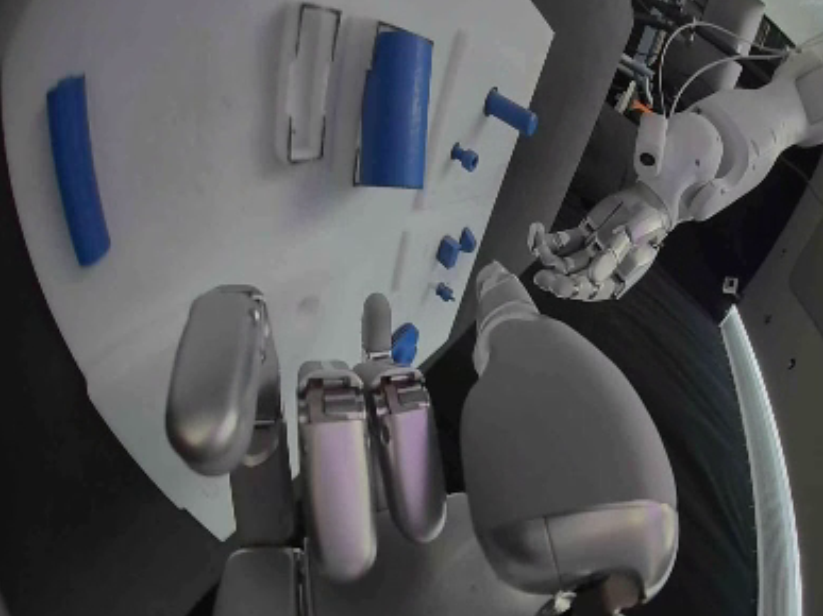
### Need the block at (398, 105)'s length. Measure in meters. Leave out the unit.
0.059

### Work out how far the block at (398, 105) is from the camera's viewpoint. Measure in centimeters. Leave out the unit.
11.3

